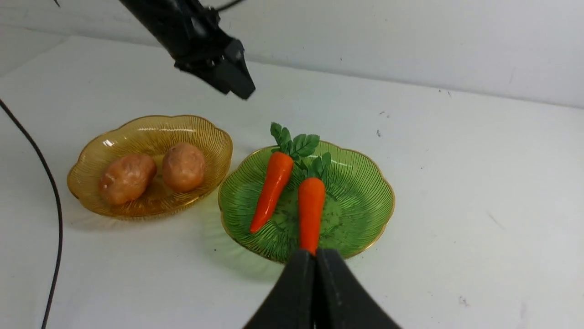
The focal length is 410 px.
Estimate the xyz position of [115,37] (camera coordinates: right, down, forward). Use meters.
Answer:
(-0.406, -0.302, 0.951)

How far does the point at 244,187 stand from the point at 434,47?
1.445ft

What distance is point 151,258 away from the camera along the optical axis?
0.523m

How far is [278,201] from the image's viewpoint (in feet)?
1.924

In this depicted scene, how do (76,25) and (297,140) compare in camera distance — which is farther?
(76,25)

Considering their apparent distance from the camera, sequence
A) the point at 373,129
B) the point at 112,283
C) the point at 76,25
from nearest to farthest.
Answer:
the point at 112,283, the point at 373,129, the point at 76,25

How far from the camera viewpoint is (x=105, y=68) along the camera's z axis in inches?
33.11

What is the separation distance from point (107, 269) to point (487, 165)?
563 mm

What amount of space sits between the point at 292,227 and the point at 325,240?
0.049 m

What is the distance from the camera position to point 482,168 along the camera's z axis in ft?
2.105

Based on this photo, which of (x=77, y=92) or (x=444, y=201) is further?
(x=77, y=92)

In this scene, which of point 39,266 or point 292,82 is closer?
point 39,266

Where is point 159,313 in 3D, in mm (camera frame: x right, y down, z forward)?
(-152, 163, 472)

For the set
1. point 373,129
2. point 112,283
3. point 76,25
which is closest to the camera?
point 112,283

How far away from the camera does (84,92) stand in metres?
0.784

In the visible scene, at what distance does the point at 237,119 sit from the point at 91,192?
26.9cm

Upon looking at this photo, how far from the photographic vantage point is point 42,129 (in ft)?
2.309

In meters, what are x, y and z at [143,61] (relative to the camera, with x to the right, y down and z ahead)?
(-0.310, -0.226, 0.865)

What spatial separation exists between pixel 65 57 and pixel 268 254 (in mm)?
667

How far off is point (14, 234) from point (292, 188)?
374mm

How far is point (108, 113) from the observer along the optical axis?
735 millimetres

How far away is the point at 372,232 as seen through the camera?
51.6 centimetres

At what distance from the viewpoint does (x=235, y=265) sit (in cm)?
51.6
